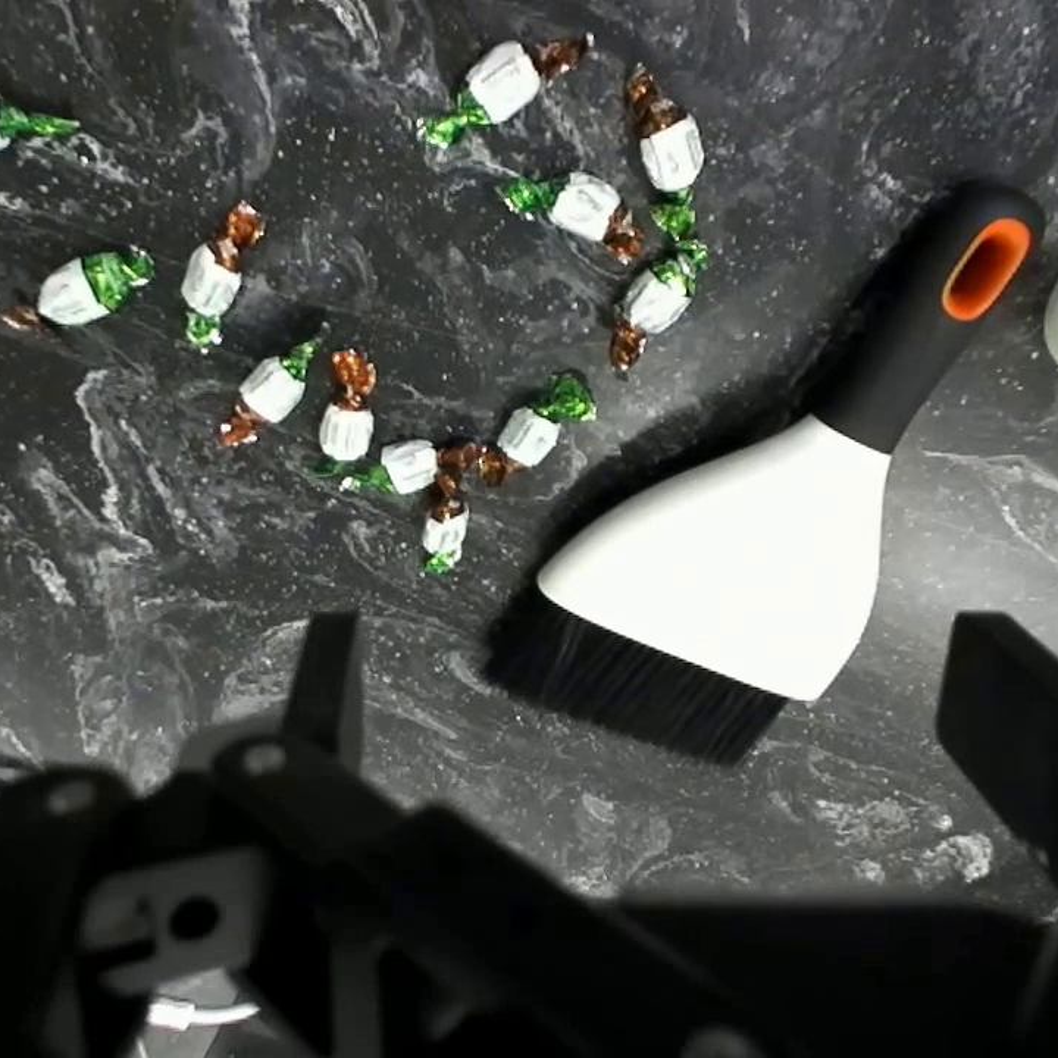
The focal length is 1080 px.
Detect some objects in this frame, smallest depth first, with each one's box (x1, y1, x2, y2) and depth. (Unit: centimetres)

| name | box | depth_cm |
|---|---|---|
| wrapped candy | [419, 35, 594, 147] | 36.0 |
| wrapped candy | [626, 66, 705, 194] | 37.2 |
| wrapped candy | [500, 172, 642, 263] | 38.6 |
| wrapped candy | [182, 201, 264, 350] | 39.5 |
| wrapped candy | [1, 247, 154, 331] | 39.9 |
| wrapped candy | [610, 240, 708, 375] | 40.0 |
| wrapped candy | [219, 335, 323, 447] | 42.2 |
| wrapped candy | [319, 350, 378, 463] | 43.1 |
| wrapped candy | [438, 372, 597, 486] | 43.2 |
| wrapped candy | [339, 439, 439, 495] | 44.0 |
| wrapped candy | [422, 475, 469, 576] | 45.6 |
| white hand brush | [491, 182, 1045, 763] | 45.7 |

